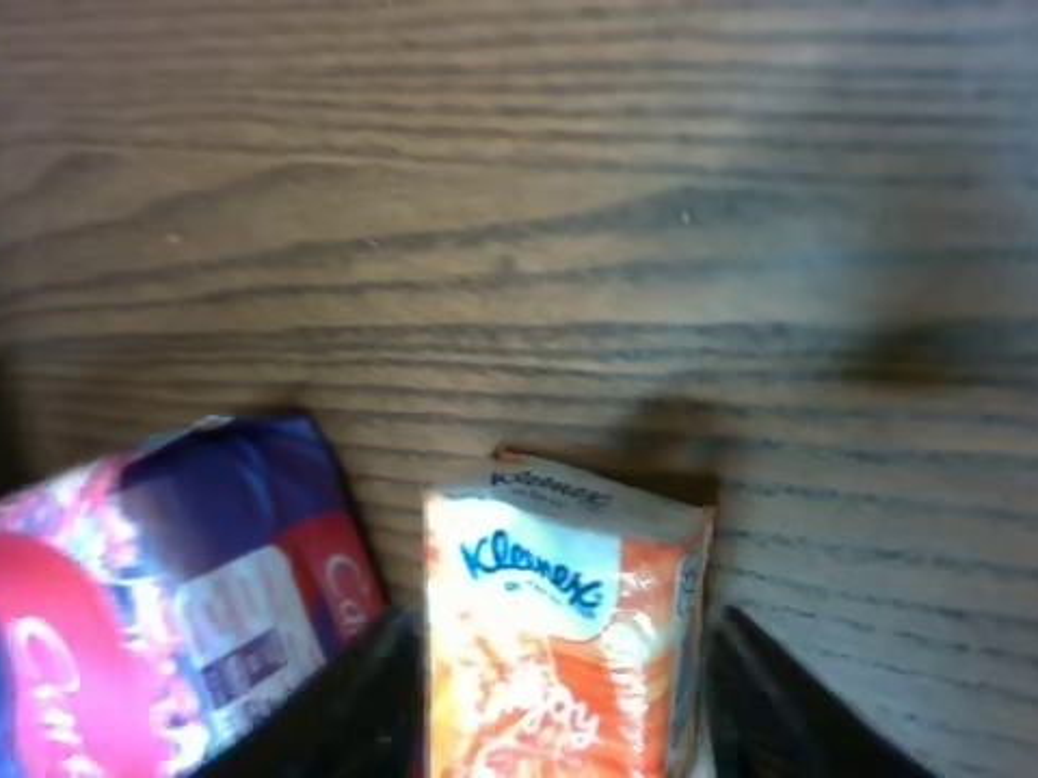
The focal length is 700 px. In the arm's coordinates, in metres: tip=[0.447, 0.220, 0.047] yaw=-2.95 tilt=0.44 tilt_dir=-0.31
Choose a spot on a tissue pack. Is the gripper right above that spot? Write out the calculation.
Tissue pack: at (563, 636)
Going straight down, the gripper lands at: (616, 562)
Gap right in the image ≈ -0.010 m
Gap up in the image ≈ -0.015 m
Image right, in the arm's axes = (cos(yaw), sin(yaw)) = (cos(-2.95), sin(-2.95)) = (-0.982, -0.190)
Image up, in the arm's axes = (-sin(yaw), cos(yaw)) = (0.190, -0.982)
Move = gap right × image right + gap up × image up = -0.010 × (-0.982, -0.190) + (-0.015) × (0.190, -0.982) = (0.007, 0.017) m
Goal = tip + move = (0.447, 0.220) + (0.007, 0.017) = (0.454, 0.237) m
Length of the move = √(0.007² + 0.017²) = 0.018 m
Lined up (within 0.02 m)? 0.018 < 0.02, so yes
